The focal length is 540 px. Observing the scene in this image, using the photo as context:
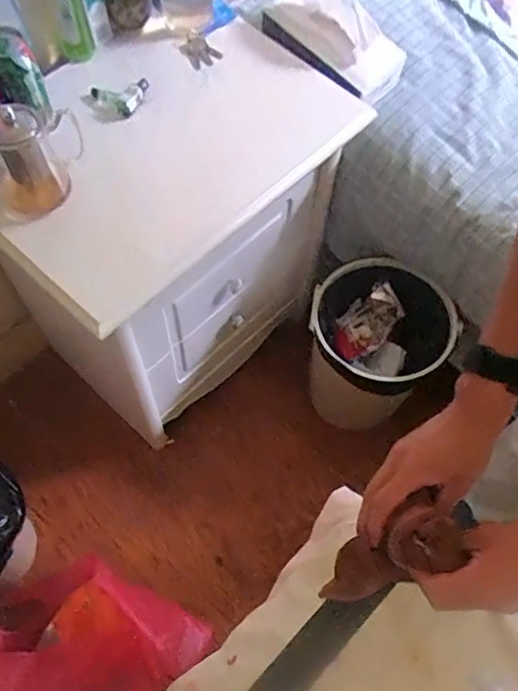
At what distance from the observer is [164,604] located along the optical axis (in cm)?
85.1

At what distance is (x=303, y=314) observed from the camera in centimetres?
120.4

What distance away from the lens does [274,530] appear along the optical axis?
117.0 cm

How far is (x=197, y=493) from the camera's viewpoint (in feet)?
3.738

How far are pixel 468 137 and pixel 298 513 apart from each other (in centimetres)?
76.8

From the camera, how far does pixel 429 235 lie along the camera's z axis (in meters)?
0.933

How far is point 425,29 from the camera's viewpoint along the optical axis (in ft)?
3.363

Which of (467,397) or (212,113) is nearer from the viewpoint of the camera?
(467,397)

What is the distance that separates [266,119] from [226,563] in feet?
2.708

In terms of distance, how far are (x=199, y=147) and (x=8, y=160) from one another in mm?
275

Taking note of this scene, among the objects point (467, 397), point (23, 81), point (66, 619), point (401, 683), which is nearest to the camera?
point (467, 397)

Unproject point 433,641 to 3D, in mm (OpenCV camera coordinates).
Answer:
(198, 331, 549)

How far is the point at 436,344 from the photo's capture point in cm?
102.3

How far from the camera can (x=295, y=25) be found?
0.942 m

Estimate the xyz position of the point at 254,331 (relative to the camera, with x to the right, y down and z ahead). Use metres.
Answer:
(-0.010, -0.015, 1.148)

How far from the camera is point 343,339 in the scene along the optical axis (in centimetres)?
114.8

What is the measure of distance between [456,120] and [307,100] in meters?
0.230

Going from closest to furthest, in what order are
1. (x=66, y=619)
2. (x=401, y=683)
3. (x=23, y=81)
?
(x=401, y=683), (x=23, y=81), (x=66, y=619)

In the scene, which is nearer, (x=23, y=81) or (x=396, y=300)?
(x=23, y=81)

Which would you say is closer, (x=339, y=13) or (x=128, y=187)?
(x=128, y=187)

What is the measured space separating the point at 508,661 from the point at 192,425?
762mm

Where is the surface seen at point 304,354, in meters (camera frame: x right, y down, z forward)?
(0.101, 0.034, 1.231)

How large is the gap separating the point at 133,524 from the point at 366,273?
2.215 feet
